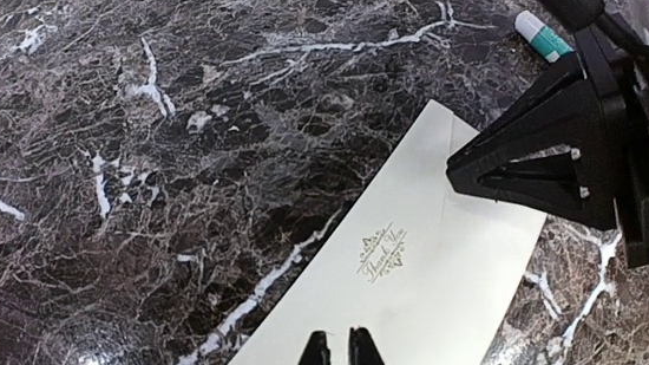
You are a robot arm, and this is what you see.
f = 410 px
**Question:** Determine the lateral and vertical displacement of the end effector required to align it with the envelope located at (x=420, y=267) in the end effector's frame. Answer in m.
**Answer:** To line the gripper up with the envelope located at (x=420, y=267) in its own frame, it should move 0.046 metres to the right and 0.067 metres down.

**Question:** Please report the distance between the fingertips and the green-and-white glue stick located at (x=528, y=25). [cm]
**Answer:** Around 31.4 centimetres, I'd say.

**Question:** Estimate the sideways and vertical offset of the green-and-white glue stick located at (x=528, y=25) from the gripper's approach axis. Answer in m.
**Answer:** It's 0.166 metres to the right and 0.042 metres up.

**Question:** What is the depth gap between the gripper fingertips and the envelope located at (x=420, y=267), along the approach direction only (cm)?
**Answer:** Still 9.9 centimetres.

